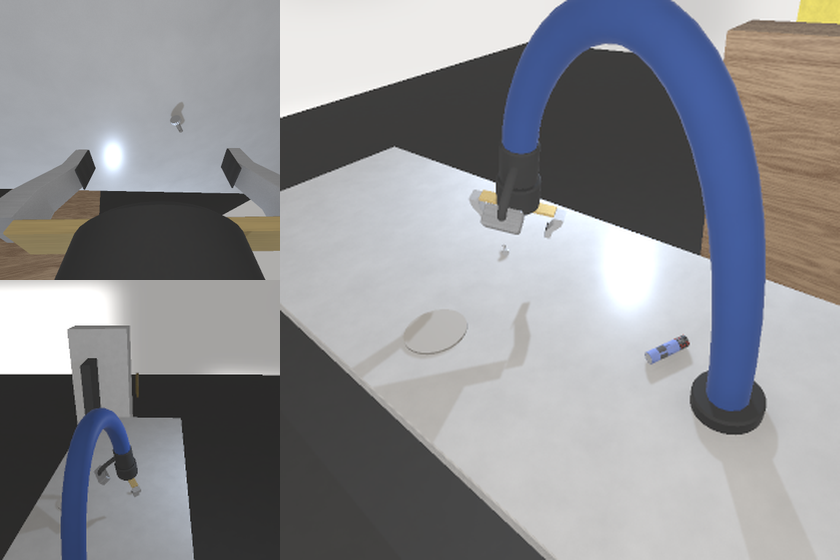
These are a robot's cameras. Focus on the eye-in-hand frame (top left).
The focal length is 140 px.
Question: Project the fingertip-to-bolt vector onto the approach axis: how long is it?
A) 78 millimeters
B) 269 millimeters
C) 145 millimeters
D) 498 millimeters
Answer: A

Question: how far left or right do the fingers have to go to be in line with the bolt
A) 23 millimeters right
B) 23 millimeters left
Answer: A

